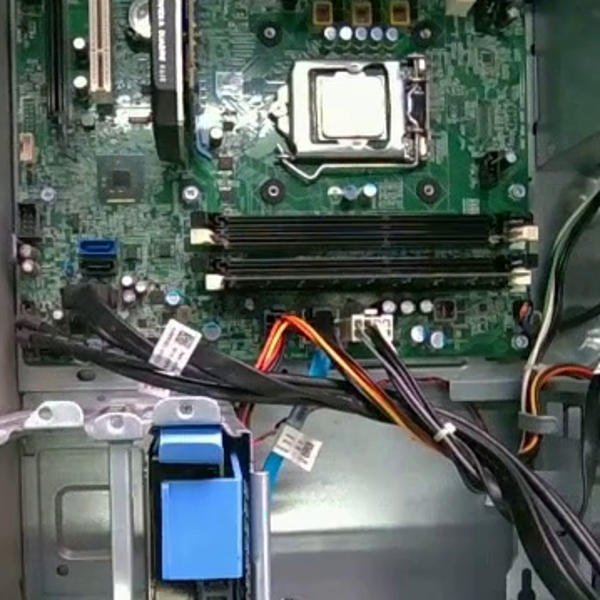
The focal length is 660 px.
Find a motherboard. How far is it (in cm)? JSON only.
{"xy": [253, 151], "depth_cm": 31.0}
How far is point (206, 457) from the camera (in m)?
0.170
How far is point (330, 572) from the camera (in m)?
0.333
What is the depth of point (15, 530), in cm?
30.7
